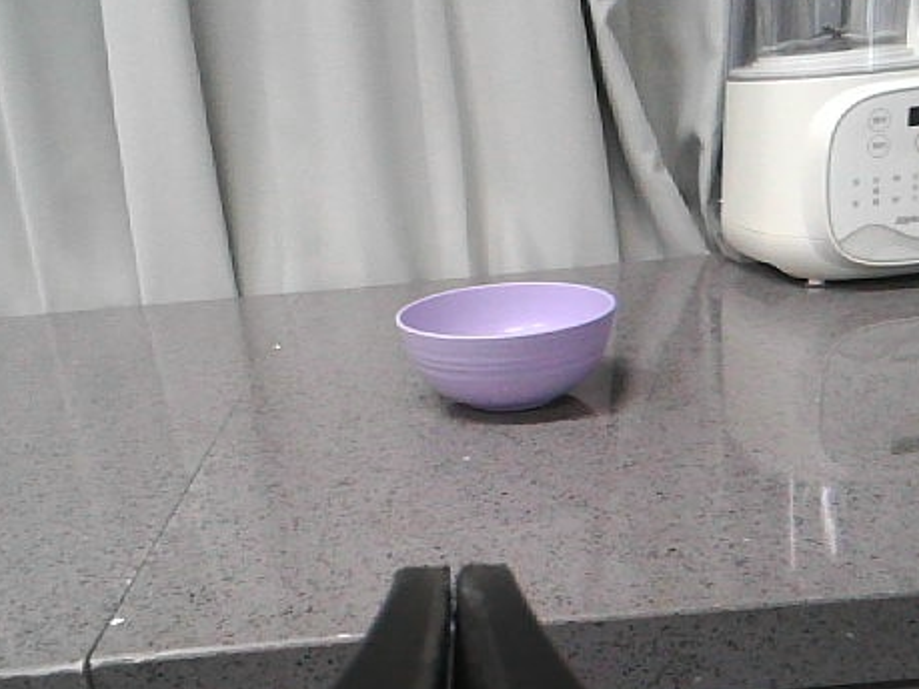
* **the small glossy lavender bowl forward distance from tips along the approach axis (cm):** 42.2
* **the small glossy lavender bowl left/right from fingers (cm; use signs: + is right):** +3.0
